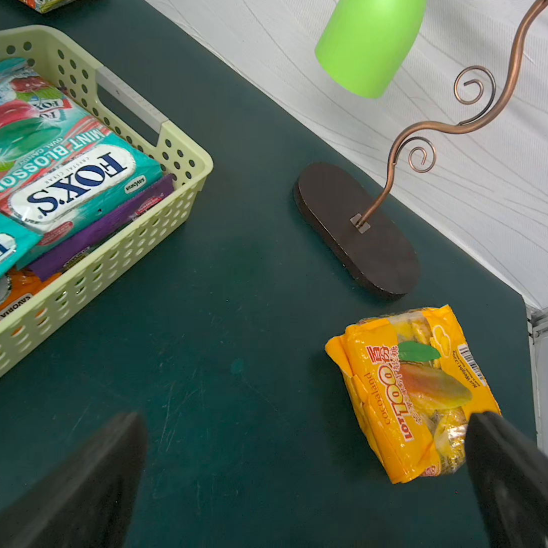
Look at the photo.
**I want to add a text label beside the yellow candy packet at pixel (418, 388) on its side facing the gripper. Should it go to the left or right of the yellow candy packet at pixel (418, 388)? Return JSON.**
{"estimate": "left"}

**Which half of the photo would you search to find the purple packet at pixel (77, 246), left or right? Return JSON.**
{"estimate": "left"}

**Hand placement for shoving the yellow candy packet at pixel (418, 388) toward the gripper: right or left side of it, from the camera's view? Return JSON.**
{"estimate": "right"}

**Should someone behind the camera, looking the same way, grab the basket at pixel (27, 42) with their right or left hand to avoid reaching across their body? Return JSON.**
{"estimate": "left"}

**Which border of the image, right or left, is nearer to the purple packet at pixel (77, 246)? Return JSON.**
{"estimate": "left"}

